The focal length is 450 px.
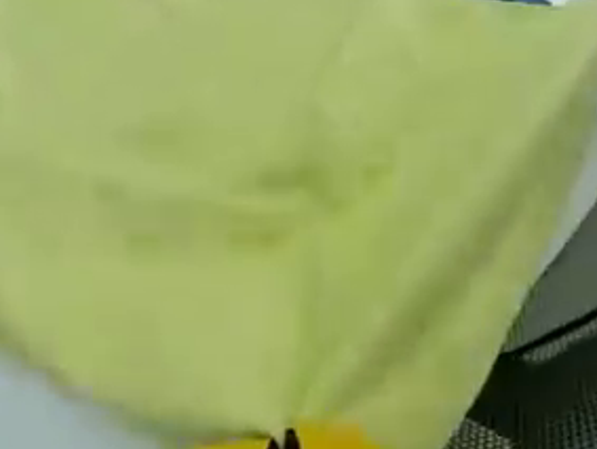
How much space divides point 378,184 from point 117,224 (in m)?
0.097

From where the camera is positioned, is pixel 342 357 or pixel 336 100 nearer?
pixel 342 357

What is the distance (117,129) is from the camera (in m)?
0.189

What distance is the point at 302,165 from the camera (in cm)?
17.0

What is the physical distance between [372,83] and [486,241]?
0.287ft

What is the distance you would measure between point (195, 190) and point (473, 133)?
107 millimetres

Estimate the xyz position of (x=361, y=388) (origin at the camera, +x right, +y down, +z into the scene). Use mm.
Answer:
(19, 47, 123)

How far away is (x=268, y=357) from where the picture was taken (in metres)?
0.130

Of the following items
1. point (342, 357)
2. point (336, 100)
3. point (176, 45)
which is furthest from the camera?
point (176, 45)

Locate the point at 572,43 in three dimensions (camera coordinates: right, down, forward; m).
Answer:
(0.128, -0.084, 0.166)

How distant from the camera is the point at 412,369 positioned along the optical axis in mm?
129

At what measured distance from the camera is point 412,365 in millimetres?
129

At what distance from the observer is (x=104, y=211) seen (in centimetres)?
15.9

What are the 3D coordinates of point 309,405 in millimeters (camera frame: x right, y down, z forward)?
(3, 50, 118)

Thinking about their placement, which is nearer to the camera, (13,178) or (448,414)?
(448,414)

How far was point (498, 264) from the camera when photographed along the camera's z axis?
0.143 meters

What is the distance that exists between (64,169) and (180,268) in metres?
0.068

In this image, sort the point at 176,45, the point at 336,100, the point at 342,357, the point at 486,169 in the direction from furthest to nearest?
the point at 176,45 → the point at 336,100 → the point at 486,169 → the point at 342,357

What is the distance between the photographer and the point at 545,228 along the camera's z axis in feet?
0.496

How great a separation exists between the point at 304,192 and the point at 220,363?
72 millimetres

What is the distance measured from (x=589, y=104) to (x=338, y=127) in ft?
0.365

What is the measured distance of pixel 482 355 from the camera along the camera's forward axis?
13.3 centimetres

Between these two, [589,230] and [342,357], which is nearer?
[342,357]
